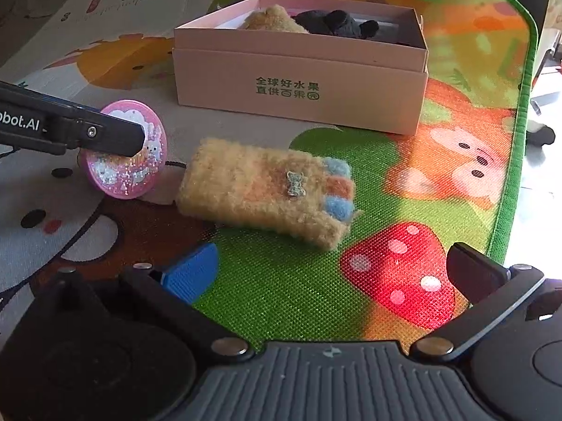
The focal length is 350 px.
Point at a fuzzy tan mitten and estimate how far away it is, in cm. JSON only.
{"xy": [266, 190], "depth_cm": 17.6}
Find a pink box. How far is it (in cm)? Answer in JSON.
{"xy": [298, 80], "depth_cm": 25.0}
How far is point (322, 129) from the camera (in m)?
0.262
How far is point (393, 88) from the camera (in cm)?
24.2
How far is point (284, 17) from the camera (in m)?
0.286
